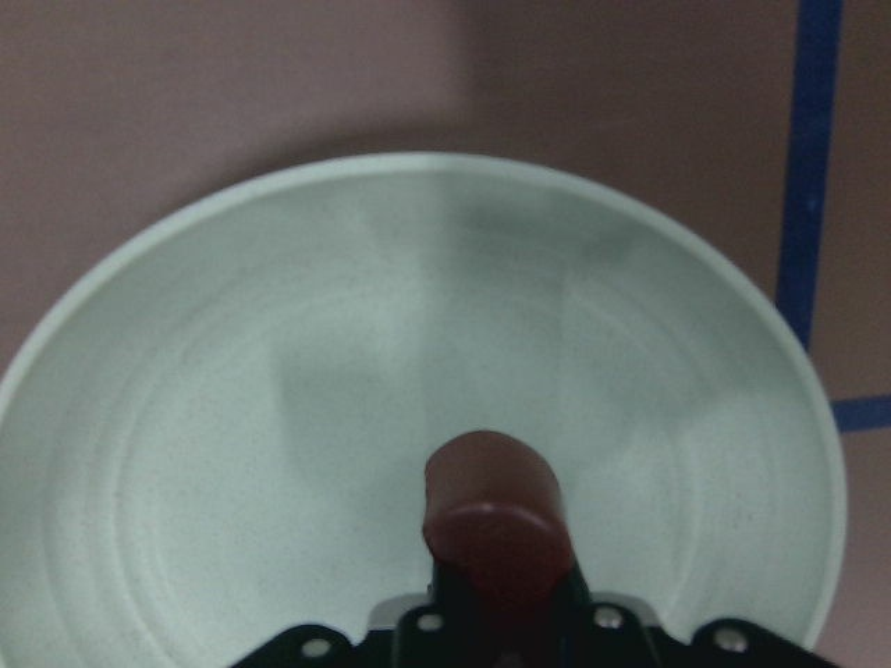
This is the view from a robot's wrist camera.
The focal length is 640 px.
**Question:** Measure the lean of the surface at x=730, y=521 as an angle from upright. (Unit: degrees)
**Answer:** 56

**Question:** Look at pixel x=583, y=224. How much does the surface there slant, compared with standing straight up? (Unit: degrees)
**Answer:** 42

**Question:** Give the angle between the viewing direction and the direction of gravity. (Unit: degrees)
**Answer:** 19

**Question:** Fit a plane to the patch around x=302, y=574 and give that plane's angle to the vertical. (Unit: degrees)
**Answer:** 89

